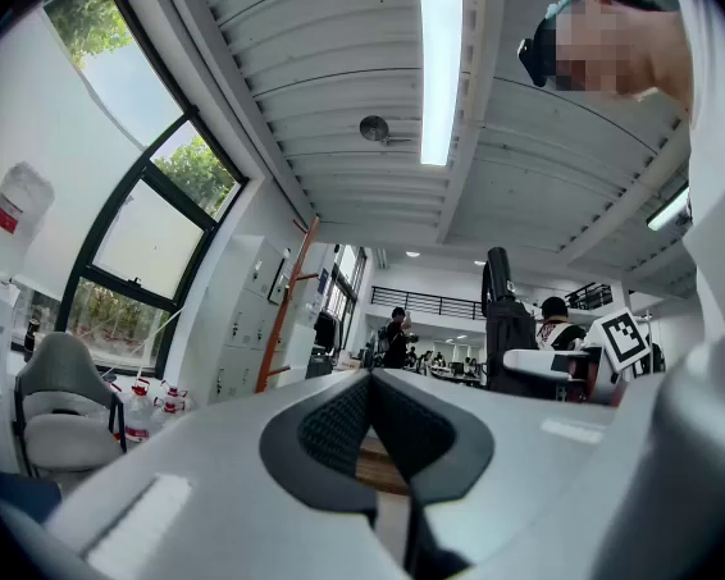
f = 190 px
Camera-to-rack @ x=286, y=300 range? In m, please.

roughly 0.74 m

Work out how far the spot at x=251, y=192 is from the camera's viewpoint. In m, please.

roughly 1.72 m

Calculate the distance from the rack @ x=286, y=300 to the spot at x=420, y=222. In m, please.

roughly 2.26 m

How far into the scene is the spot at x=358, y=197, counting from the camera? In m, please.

roughly 2.27 m

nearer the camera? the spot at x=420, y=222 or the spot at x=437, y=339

the spot at x=420, y=222

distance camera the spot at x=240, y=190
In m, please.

roughly 1.76 m

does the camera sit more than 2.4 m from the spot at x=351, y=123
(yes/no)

no

